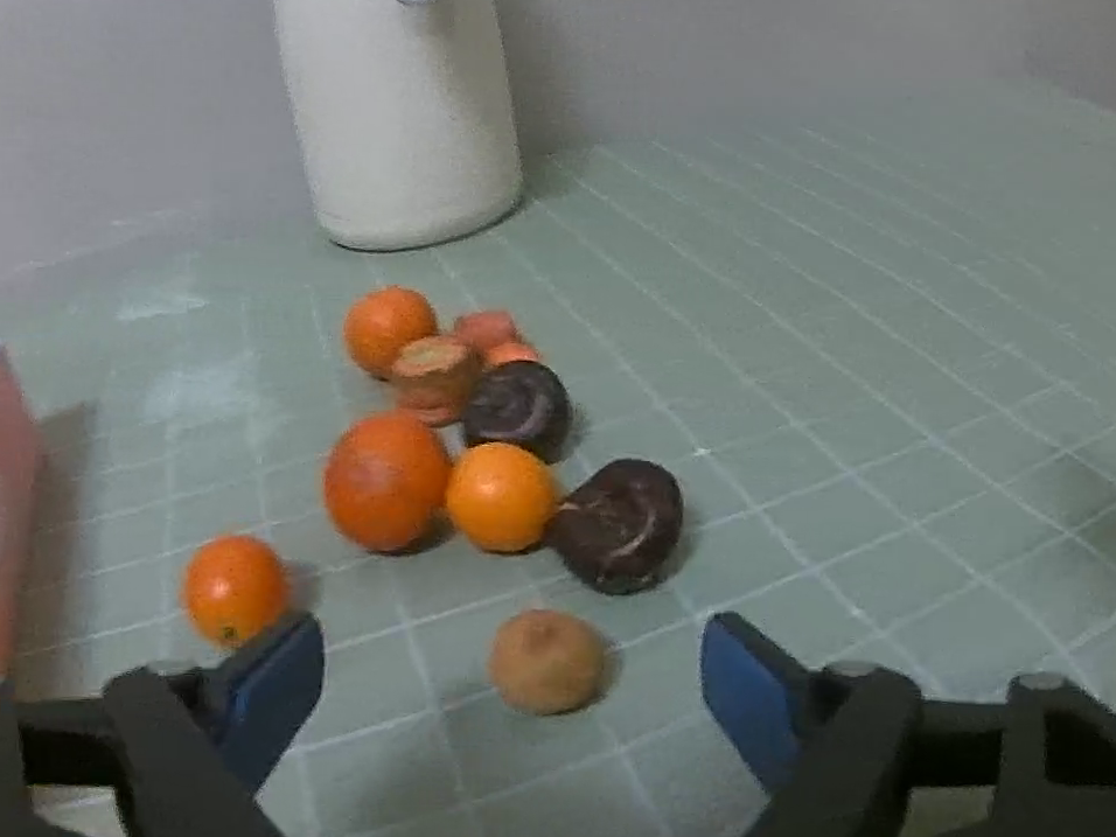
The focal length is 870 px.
Q: Which of the brown round fruit @ (548, 664) or the dark round fruit @ (522, 406) survives longer if the picture is cropped downward from its top?
A: the brown round fruit
Q: Which way does the large orange @ (385, 475) travel if it's shoved inward, toward the photo's middle, right or left?
A: right
Q: First claim: the dark round fruit @ (522, 406) is nearer the camera than the brown round fruit @ (548, 664). Second claim: the brown round fruit @ (548, 664) is nearer the camera than the dark round fruit @ (522, 406). Which is true, the second claim or the first claim?
A: the second claim
